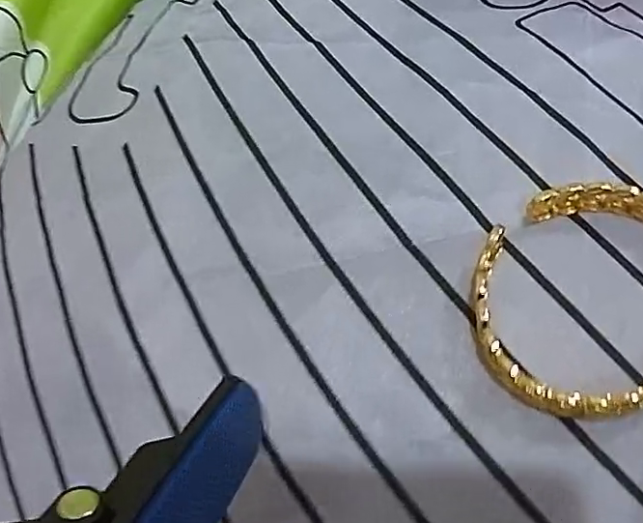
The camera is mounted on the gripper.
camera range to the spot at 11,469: 14.4 cm.
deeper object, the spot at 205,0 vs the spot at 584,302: The spot at 205,0.
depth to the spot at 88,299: 16.6 cm.
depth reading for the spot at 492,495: 11.1 cm.
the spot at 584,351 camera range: 12.1 cm.
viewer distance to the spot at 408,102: 17.1 cm.
